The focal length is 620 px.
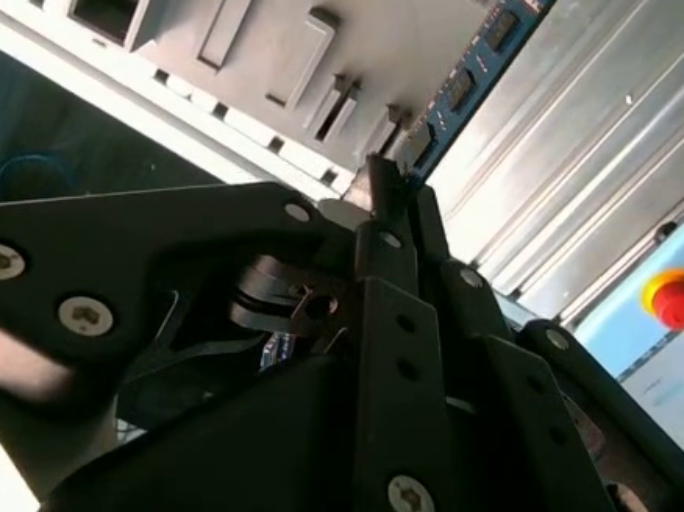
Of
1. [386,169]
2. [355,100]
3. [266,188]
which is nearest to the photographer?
[266,188]

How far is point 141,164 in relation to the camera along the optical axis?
129.1 cm

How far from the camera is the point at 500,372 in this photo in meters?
0.10

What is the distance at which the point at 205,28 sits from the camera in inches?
13.30

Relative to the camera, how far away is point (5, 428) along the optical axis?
7.2cm

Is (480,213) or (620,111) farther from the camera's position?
(480,213)

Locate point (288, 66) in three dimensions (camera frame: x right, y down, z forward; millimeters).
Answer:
(-31, -108, 351)

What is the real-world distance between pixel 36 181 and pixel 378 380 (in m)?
1.42

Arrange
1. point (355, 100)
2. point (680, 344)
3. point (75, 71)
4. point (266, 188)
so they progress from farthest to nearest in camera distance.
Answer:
point (680, 344) > point (75, 71) > point (355, 100) > point (266, 188)

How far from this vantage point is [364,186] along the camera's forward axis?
0.513 feet

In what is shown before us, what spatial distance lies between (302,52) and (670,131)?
8.91 inches

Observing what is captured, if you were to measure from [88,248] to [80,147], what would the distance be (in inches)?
51.89

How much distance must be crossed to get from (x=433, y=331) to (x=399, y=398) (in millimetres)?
20

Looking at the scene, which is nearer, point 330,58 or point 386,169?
point 386,169

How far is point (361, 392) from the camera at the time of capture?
0.263ft

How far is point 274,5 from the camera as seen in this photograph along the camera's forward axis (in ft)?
1.11

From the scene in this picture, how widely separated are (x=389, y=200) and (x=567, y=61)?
0.26 m

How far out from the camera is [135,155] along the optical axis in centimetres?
128.1

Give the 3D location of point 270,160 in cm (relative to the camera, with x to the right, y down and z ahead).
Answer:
(-4.5, -6.2, 39.7)

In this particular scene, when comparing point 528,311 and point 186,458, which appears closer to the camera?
point 186,458

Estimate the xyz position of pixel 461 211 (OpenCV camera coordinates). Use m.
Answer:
(0.079, -0.029, 0.407)

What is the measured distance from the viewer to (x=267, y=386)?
0.269ft

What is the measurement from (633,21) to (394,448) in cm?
34.2
